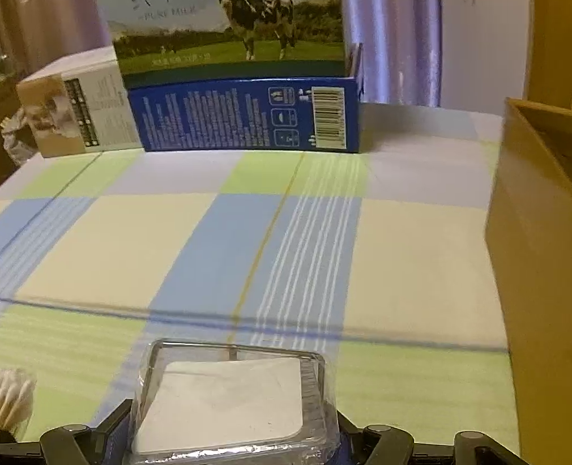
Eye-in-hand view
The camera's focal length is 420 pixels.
### How far into the scene is the point at (136, 231), counting from the camera? Use a full sentence.
The range from the camera to the point at (136, 231) is 0.395 m.

### From the camera, how far is the point at (517, 5)? Use a full sentence.
From the lens, the point at (517, 5) is about 0.553 m away.

### Need depth of the point at (165, 445) from the camera. Use a full sentence.
As far as I can tell, the point at (165, 445) is 0.102 m from the camera.

### What's the distance from my viewpoint to the point at (372, 180)? Use a full sentence.
Along the camera's viewing axis, the point at (372, 180) is 0.438 m out.

### What depth does the camera see the point at (183, 400) at? Use a full sentence.
The depth of the point at (183, 400) is 0.119 m.

### Please tell me the depth of the point at (174, 146) as seen from the camera. Use a full sentence.
Measured from the camera, the point at (174, 146) is 0.530 m away.

### What's the depth to the point at (116, 37)? Use a full sentence.
The image puts the point at (116, 37) at a depth of 0.453 m.

### Let me check the distance from the point at (165, 445) to the point at (517, 5). Use a full sentence.
As the crow flies, the point at (165, 445) to the point at (517, 5) is 0.760 m.

